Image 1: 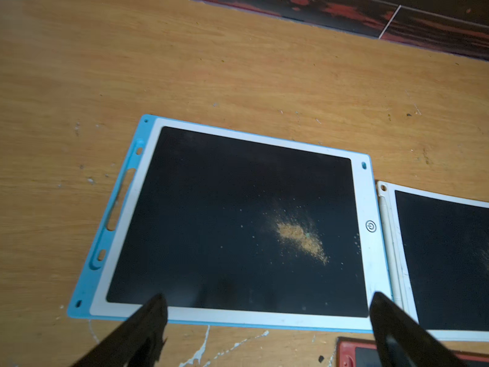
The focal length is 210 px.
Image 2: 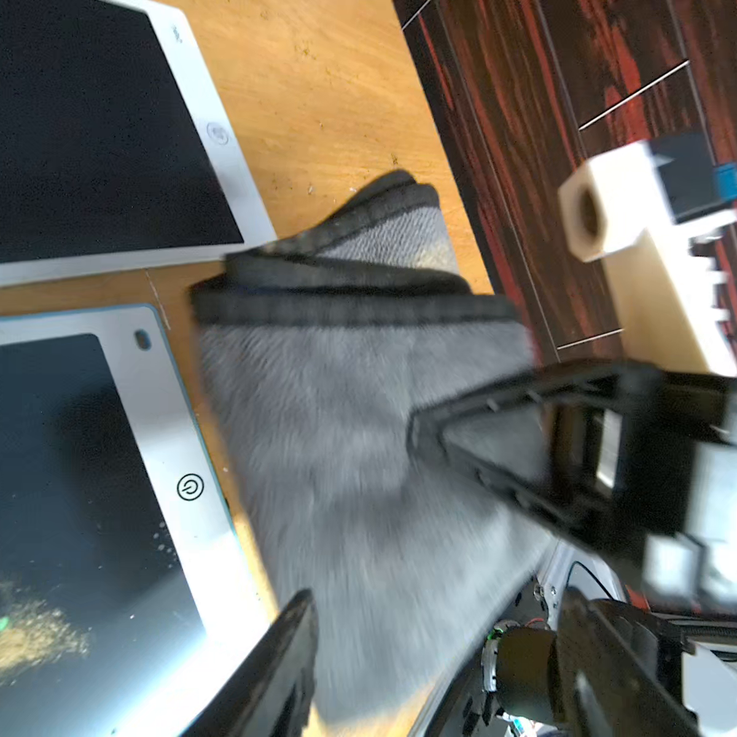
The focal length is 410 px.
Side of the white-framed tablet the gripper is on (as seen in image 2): right
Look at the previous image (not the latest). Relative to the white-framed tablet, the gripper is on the left.
